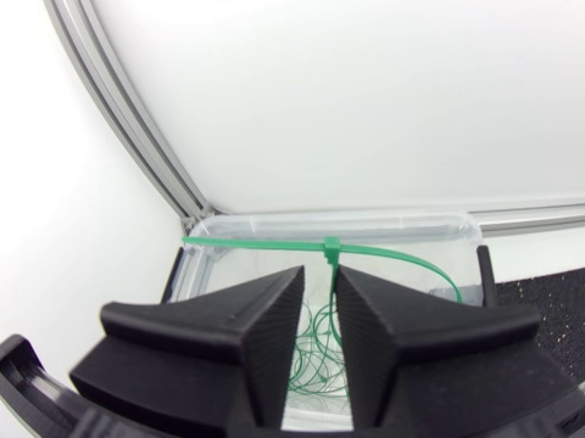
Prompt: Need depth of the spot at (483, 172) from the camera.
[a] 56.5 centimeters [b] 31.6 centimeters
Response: [b]

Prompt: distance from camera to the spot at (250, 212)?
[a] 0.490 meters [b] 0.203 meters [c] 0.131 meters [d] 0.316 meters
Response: [a]

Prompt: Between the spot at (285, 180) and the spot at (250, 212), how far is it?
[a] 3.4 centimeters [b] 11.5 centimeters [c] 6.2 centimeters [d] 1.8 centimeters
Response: [b]

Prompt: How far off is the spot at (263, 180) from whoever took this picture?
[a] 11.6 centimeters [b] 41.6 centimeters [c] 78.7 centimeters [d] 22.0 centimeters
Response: [b]

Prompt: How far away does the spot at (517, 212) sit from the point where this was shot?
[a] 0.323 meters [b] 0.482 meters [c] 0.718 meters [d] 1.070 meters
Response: [a]

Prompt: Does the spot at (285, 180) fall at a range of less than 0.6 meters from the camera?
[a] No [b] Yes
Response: [b]

